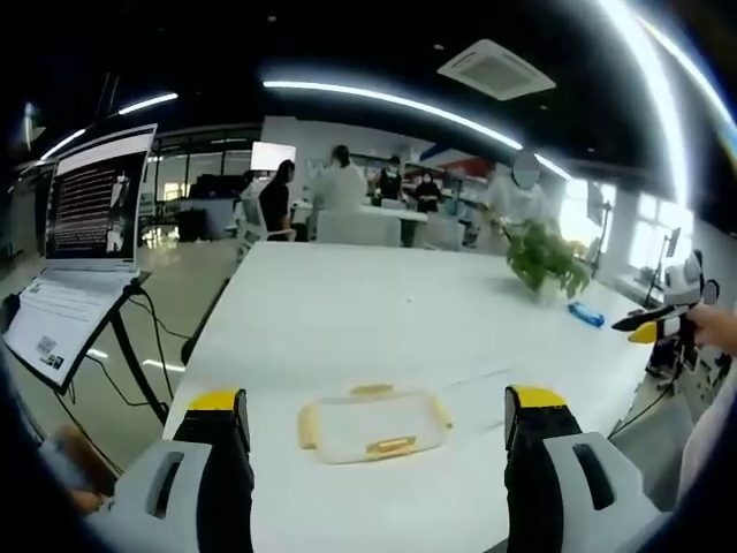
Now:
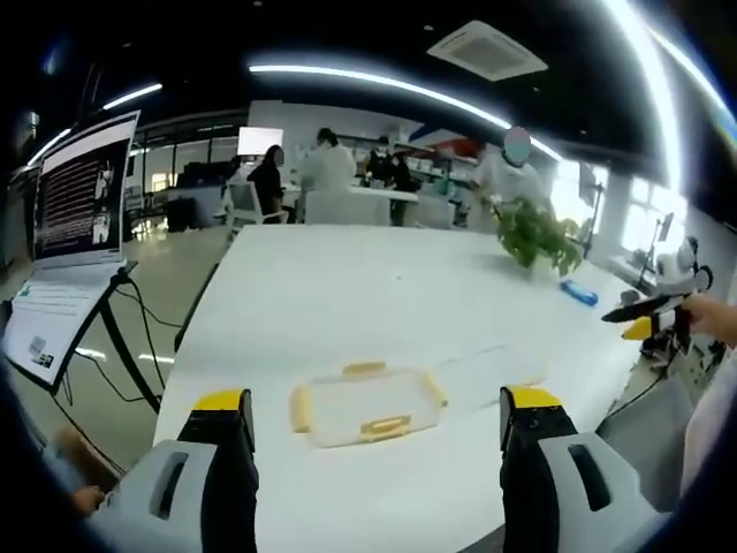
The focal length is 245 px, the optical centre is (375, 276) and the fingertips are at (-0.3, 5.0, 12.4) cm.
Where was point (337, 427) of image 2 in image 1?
[344, 446]
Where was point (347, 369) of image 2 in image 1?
[354, 390]
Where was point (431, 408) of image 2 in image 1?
[436, 429]
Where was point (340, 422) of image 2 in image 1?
[347, 440]
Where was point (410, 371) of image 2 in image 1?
[417, 393]
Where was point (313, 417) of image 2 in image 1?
[320, 435]
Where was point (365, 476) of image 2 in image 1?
[370, 492]
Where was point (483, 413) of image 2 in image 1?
[488, 434]
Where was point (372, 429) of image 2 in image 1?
[378, 448]
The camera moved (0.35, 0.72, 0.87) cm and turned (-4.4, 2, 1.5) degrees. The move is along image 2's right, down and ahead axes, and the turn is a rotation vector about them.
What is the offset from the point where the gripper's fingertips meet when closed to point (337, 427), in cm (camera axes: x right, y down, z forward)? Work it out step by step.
Same point in image 1: (344, 446)
Lens distortion: too large to triangulate
Estimated depth ≈ 25.0 cm
Right of the camera ≈ -4.5 cm
Down from the camera ≈ 18.1 cm
Offset = (right, down, depth) − fingertips = (-4.5, 18.1, 25.0) − (-0.3, 5.0, 12.4) = (-4.2, 13.1, 12.6) cm
Is that point where the fingertips would close? no
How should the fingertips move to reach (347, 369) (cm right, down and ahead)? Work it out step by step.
Same point in image 1: (354, 390)
Lens distortion: small
Corrected for the turn = (354, 390) rotated by (4.4, -2, -1.5) degrees = (349, 369)
Shift in x = 349 − 347 = 2 px, too small to triangulate
Estimated depth ≈ 33.0 cm
Right of the camera ≈ -4.1 cm
Down from the camera ≈ 13.2 cm
Offset = (right, down, depth) − fingertips = (-4.1, 13.2, 33.0) − (-0.3, 5.0, 12.4) = (-3.8, 8.2, 20.6) cm
Is that point where the fingertips would close? no
